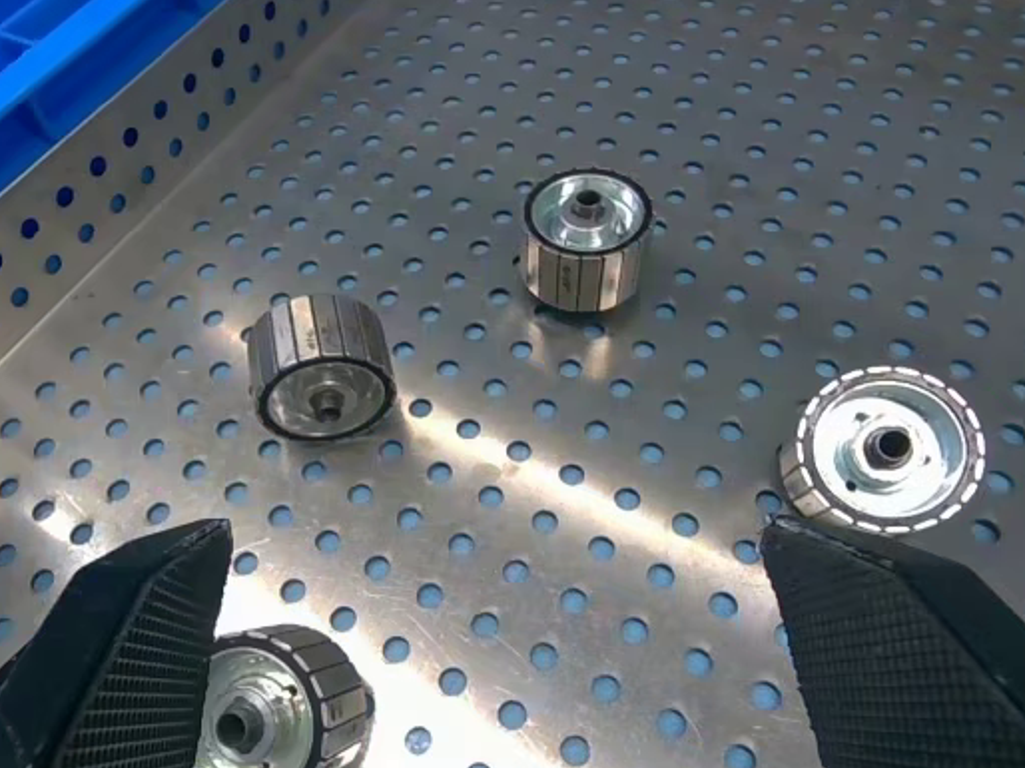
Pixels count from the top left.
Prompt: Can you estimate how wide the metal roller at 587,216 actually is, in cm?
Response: 3.3 centimeters

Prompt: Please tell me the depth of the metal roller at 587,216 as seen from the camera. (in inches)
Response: 8.9 inches

